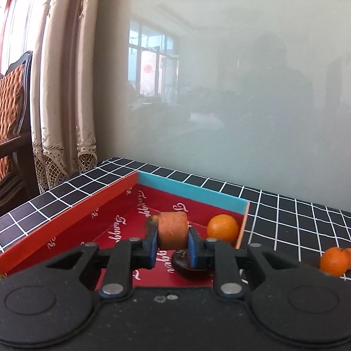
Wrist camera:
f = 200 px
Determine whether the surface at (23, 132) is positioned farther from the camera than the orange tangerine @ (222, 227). yes
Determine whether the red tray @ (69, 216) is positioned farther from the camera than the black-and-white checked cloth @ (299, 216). no
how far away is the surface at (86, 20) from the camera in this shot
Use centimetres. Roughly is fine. Roughly 39 centimetres from the viewpoint.
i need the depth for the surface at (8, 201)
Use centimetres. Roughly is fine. Around 51 centimetres.
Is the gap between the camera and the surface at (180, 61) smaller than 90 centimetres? yes
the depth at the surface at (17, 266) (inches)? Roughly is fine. I'd say 5 inches.
